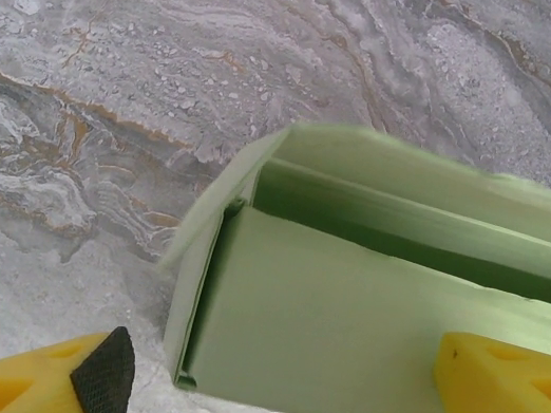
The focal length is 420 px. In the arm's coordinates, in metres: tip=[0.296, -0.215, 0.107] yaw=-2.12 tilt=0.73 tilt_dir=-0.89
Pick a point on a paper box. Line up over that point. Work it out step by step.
Paper box: pixel (356, 305)
Spot straight below the gripper: (282, 356)
Offset right in the picture ≈ 0.016 m
Offset up in the picture ≈ 0.011 m
Picture right, in the arm's axes = (cos(yaw), sin(yaw)) = (cos(-2.12), sin(-2.12)) = (-0.522, -0.853)
Picture up, in the arm's axes = (-sin(yaw), cos(yaw)) = (0.853, -0.522)
Move = offset right × picture right + offset up × picture up = 0.016 × (-0.522, -0.853) + 0.011 × (0.853, -0.522) = (0.001, -0.019) m
New position = tip + move = (0.296, -0.215) + (0.001, -0.019) = (0.297, -0.234) m
Distance to move = √(0.001² + (-0.019)²) = 0.019 m
Lined up already (within 0.02 m)? 0.019 < 0.02, so yes
